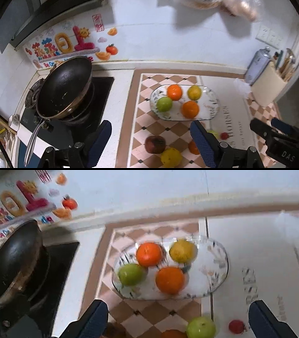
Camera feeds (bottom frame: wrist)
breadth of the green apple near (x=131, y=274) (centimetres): 6
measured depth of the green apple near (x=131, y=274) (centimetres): 41
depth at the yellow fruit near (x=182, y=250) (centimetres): 42
